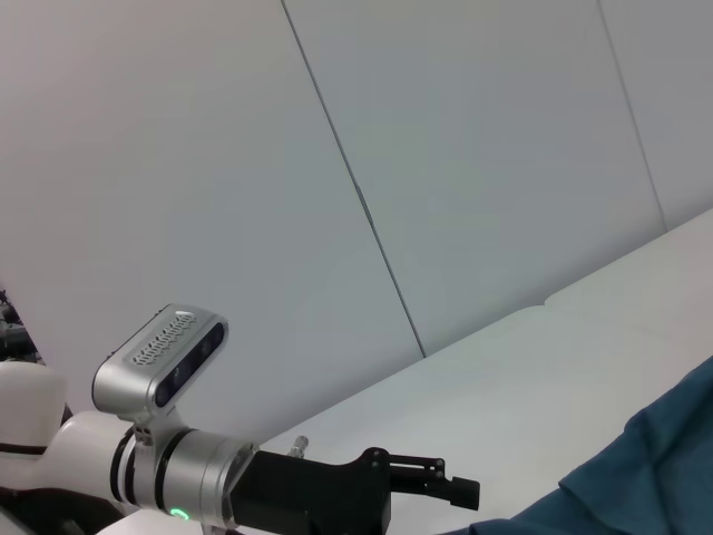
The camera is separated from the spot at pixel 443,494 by 41.0cm.
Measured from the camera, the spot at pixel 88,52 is 67.7cm away.
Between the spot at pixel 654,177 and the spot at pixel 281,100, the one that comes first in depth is the spot at pixel 281,100.
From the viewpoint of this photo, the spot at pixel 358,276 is 80.0cm away.
